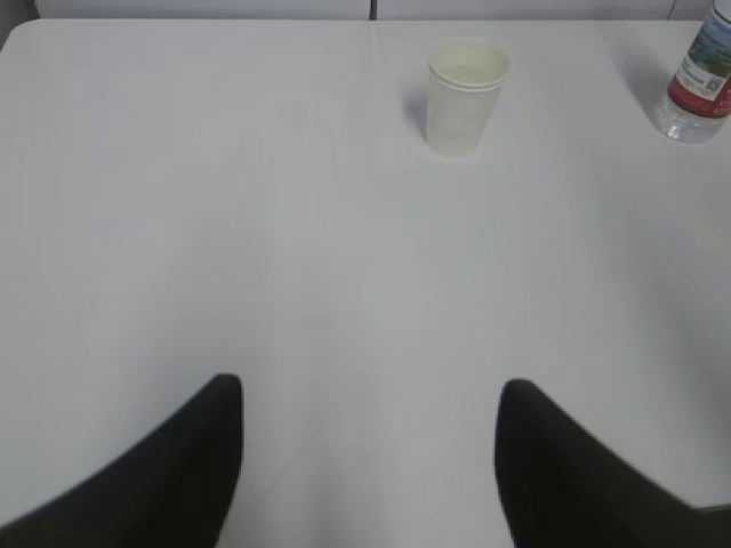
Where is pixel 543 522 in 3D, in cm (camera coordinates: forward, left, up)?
(9.5, -3.0, -4.5)

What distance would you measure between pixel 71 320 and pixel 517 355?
31.1 cm

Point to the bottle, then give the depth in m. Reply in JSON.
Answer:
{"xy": [700, 86], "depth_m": 0.515}

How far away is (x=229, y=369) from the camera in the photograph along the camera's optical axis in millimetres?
374

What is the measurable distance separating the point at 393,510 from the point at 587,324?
0.644ft

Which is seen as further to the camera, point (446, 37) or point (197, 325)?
point (446, 37)

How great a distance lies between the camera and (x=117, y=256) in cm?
43.0

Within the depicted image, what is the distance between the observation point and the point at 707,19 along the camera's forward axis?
0.493 metres

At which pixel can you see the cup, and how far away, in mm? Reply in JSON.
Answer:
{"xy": [467, 95], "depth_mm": 463}

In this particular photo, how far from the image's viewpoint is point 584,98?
59.8 centimetres

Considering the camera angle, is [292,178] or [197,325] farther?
[292,178]

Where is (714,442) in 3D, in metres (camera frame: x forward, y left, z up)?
(0.360, -0.222, -0.119)

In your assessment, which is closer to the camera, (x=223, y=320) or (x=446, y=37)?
(x=223, y=320)

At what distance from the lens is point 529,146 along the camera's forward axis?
0.543 m

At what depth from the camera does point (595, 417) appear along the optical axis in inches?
14.45

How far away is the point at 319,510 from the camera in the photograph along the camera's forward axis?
321 mm

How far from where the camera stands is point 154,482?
82mm

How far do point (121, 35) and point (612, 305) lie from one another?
1.873ft

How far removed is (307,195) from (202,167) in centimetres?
9.9
